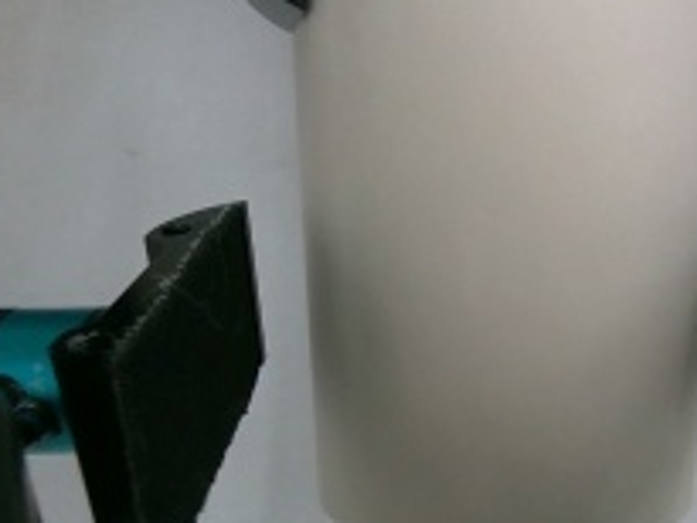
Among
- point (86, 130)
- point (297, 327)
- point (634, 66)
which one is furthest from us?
point (86, 130)

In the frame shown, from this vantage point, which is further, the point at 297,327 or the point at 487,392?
the point at 297,327

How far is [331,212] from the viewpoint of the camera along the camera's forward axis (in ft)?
0.265

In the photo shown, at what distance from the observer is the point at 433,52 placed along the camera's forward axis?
0.069 meters

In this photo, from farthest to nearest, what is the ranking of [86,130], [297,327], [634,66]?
1. [86,130]
2. [297,327]
3. [634,66]

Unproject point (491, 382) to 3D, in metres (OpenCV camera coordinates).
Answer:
(0.014, 0.012, 0.073)

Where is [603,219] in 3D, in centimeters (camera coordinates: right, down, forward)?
(2.4, -0.4, 6.8)

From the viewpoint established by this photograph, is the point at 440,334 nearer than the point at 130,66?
Yes

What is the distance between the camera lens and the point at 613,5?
0.066 metres

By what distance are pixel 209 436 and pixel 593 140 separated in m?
0.055

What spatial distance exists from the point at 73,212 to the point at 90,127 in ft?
0.095

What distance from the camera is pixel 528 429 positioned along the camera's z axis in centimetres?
7.3

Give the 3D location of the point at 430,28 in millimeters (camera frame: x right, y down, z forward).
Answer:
(8, -22, 69)

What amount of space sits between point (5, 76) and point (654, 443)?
0.722 feet

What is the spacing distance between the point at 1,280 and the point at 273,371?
0.242 ft

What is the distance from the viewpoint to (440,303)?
0.074 meters

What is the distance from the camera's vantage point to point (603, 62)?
0.066 metres

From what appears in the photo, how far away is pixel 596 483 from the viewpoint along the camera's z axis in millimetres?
74

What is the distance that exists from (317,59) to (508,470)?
0.051 m

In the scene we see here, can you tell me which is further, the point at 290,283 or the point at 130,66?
the point at 130,66

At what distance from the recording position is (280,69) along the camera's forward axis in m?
0.250

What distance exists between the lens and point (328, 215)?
0.081 m
